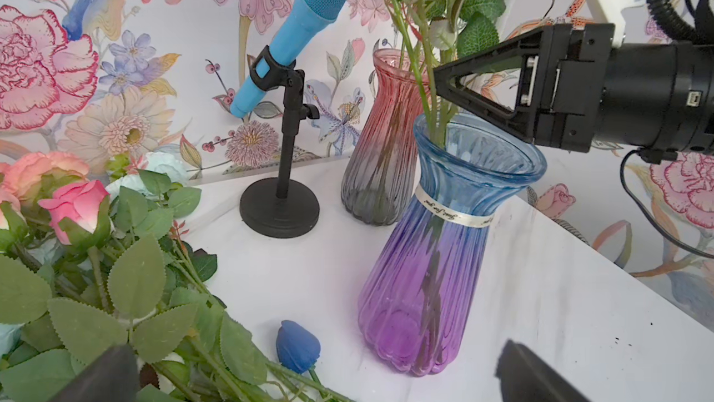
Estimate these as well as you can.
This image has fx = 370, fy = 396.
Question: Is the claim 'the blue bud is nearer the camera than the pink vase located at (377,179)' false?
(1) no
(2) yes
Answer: 1

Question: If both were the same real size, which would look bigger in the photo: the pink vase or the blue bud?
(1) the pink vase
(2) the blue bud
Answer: 2

